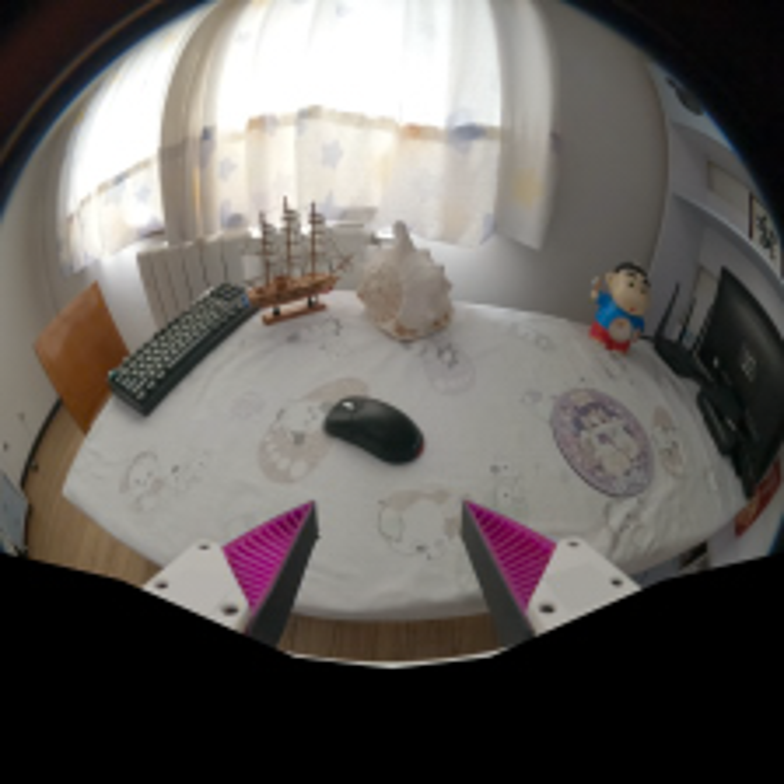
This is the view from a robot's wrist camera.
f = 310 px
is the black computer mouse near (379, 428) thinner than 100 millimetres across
Yep
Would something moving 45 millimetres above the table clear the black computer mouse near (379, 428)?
Yep
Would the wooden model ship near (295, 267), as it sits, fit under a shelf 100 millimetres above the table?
Nope
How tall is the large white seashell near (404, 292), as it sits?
137 millimetres
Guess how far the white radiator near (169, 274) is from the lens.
770 millimetres
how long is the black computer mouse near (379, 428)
116 millimetres
